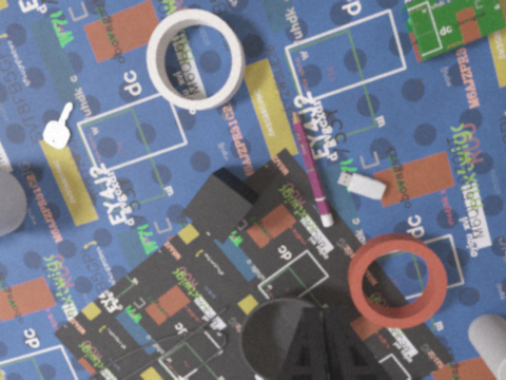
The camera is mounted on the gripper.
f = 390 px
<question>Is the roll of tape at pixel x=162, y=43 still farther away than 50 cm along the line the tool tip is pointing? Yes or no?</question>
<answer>No</answer>
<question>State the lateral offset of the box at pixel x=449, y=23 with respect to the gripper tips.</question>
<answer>Right: 13.6 cm</answer>
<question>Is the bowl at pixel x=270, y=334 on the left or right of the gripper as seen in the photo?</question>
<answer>Left</answer>
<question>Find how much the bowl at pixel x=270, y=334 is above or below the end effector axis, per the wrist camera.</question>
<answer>Down: 18.4 cm</answer>
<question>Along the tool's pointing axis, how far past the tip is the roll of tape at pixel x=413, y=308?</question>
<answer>26.8 cm</answer>
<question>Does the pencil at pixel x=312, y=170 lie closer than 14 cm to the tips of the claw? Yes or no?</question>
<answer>No</answer>
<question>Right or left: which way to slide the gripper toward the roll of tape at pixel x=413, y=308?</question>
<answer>Right</answer>
